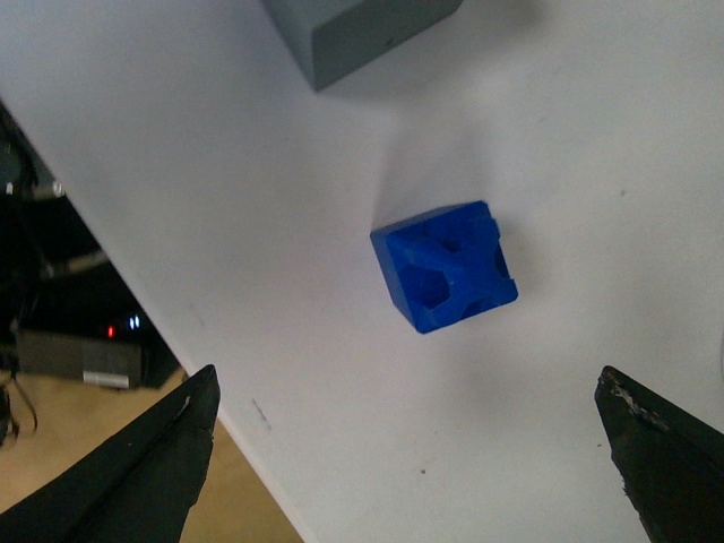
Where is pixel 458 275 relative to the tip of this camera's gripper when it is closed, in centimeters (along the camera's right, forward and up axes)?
(2.8, 6.7, 2.3)

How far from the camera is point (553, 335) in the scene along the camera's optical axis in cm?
27.1

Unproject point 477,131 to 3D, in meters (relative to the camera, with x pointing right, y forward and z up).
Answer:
(0.065, 0.252, 0.082)

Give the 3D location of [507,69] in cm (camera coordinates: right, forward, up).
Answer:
(8.1, 25.2, 11.7)

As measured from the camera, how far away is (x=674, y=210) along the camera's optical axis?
273mm

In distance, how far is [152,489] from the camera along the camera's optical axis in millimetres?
73

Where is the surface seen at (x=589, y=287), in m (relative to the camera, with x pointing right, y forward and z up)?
(0.138, 0.271, -0.007)

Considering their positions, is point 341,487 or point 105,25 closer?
point 105,25

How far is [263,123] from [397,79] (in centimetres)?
7.7

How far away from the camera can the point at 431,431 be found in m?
0.267

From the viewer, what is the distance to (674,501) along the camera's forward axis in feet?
0.258

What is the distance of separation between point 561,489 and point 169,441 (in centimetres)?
28.1

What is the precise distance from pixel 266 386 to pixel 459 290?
0.136 meters

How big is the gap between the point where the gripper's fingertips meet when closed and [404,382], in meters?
0.167

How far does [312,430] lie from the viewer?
25.8cm

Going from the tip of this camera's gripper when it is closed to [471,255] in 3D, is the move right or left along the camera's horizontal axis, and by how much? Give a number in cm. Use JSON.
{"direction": "right", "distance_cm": 3.4}

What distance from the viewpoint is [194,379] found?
9.1 cm

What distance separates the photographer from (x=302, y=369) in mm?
254

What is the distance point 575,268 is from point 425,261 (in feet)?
0.466

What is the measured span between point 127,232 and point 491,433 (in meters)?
0.237

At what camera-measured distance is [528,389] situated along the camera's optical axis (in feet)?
0.893

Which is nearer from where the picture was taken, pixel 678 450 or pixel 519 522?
pixel 678 450

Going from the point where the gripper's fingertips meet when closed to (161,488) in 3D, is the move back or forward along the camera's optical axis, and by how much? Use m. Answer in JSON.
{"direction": "back", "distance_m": 0.025}

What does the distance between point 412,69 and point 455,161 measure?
55 mm

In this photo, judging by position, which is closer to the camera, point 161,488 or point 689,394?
point 161,488

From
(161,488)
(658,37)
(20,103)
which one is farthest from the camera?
(658,37)

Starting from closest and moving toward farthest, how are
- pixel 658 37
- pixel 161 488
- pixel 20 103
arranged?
1. pixel 161 488
2. pixel 20 103
3. pixel 658 37
